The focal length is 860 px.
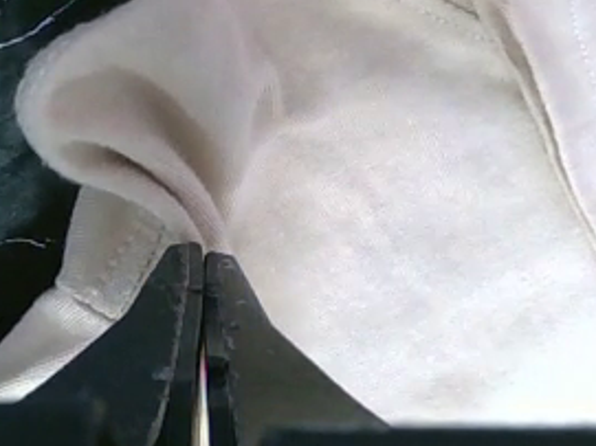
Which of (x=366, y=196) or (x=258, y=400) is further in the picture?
(x=366, y=196)

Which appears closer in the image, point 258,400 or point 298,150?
point 258,400

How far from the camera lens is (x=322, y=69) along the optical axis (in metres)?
0.169

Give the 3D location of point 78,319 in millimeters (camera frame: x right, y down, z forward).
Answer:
(-46, 20, 178)

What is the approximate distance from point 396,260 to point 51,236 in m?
0.079

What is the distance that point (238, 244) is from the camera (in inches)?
7.37

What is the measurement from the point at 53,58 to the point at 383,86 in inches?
2.65

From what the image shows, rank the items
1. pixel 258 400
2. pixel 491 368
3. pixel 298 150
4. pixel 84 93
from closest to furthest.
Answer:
pixel 258 400, pixel 84 93, pixel 298 150, pixel 491 368

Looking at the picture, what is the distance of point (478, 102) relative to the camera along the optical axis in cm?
18.4

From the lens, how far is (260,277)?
0.195 metres

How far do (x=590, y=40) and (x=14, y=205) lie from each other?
0.122 metres

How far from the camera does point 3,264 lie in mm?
175

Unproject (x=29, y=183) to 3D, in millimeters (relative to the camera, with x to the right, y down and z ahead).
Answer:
(-53, -8, 166)

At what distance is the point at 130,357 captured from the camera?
9.4 centimetres

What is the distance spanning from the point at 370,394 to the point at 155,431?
16.1cm

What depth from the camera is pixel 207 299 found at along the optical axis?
4.58 inches

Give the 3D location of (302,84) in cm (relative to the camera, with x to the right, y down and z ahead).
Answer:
(0.1, -2.8, 17.0)

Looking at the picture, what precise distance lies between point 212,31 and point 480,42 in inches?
2.25

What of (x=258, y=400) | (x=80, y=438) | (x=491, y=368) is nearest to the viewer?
(x=80, y=438)

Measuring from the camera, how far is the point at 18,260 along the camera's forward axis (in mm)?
175

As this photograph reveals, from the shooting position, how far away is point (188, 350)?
98 mm

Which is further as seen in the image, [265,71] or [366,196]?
[366,196]
